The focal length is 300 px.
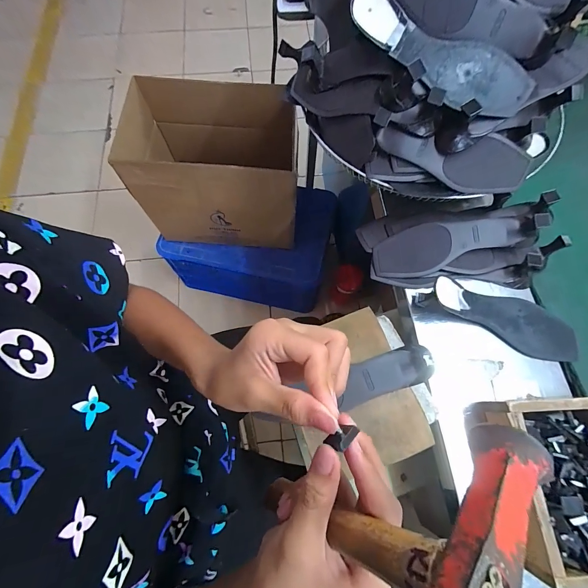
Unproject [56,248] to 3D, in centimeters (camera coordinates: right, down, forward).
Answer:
(-23.1, -4.4, 29.3)

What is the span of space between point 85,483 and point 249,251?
0.86 m

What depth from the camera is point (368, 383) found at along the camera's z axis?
0.39 m

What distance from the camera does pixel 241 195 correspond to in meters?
0.79

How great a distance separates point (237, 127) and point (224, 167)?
0.965ft

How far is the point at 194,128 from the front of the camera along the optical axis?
3.084ft

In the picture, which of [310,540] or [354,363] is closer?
[310,540]

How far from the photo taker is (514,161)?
423 mm

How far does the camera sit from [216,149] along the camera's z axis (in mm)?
1037

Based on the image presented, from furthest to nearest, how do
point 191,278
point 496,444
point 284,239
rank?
point 191,278 > point 284,239 > point 496,444

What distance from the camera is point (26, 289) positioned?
0.784ft

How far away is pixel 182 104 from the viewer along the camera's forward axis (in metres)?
0.86

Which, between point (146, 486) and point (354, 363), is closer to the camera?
point (146, 486)

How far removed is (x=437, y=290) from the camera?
1.373 ft

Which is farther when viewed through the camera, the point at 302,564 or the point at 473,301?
the point at 473,301

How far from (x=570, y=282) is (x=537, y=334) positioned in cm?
22.5

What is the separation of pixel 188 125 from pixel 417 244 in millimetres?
816

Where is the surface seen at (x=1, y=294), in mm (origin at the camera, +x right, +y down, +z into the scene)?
(-206, 0, 213)

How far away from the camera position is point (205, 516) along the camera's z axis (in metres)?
0.39

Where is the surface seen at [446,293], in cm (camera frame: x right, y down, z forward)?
(21.3, 0.0, 42.2)

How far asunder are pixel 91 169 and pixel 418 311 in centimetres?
177.2

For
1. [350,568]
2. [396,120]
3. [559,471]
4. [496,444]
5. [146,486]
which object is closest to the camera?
[496,444]

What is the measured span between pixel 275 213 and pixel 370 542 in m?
0.78
